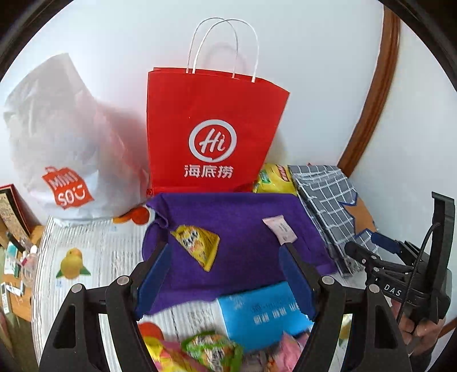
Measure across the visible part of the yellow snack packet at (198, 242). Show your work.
True size ≈ 5.0 cm
Edges: (188, 252), (210, 232)
Size in pixels = √((210 − 188)² + (252 − 232)²) = 30 px
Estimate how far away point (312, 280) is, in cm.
7.1
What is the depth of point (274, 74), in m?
0.328
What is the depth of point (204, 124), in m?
0.264
